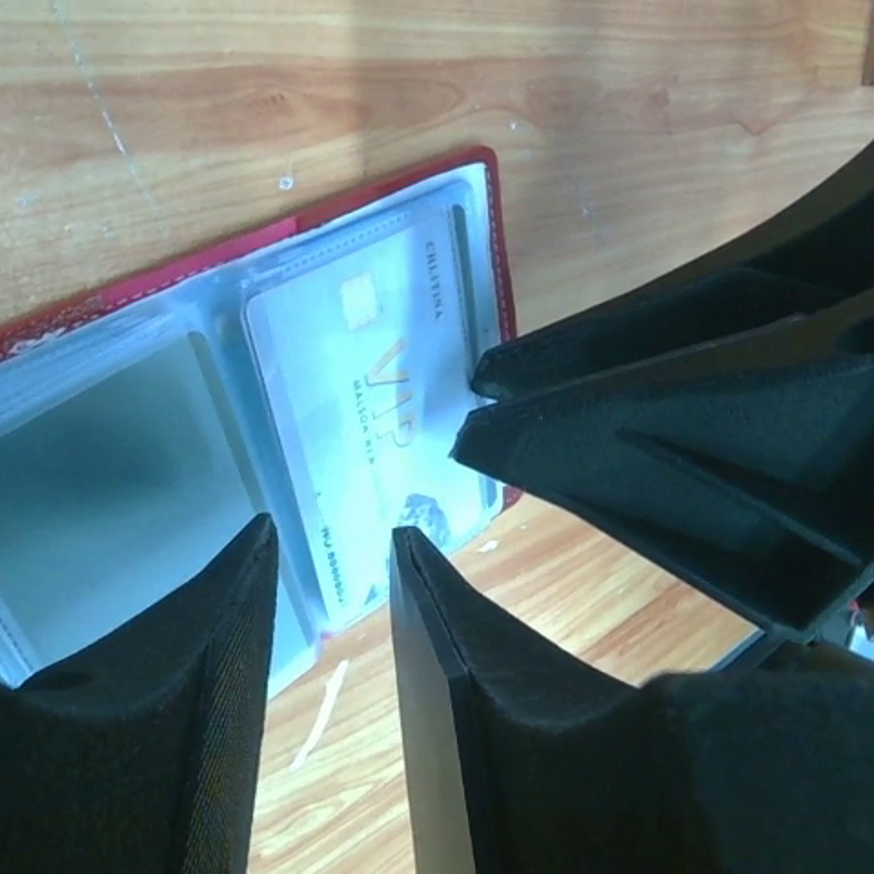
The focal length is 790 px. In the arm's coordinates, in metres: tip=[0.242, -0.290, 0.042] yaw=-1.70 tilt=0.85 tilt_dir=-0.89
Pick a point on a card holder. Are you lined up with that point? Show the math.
Card holder: at (20, 483)
Going straight down, the gripper lands at: (254, 498)
Error right in the picture ≈ -0.048 m
Error up in the picture ≈ 0.013 m
Picture right, in the arm's axes = (cos(yaw), sin(yaw)) = (cos(-1.70), sin(-1.70)) = (-0.129, -0.992)
Picture up, in the arm's axes = (-sin(yaw), cos(yaw)) = (0.992, -0.129)
Move = error right * picture right + error up * picture up = -0.048 * (-0.129, -0.992) + 0.013 * (0.992, -0.129) = (0.019, 0.046) m
New position = tip + move = (0.242, -0.290) + (0.019, 0.046) = (0.261, -0.244) m
Length of the move = sqrt(0.019^2 + 0.046^2) = 0.050 m
Lined up (within 0.02 m)? 0.050 >= 0.02, so no
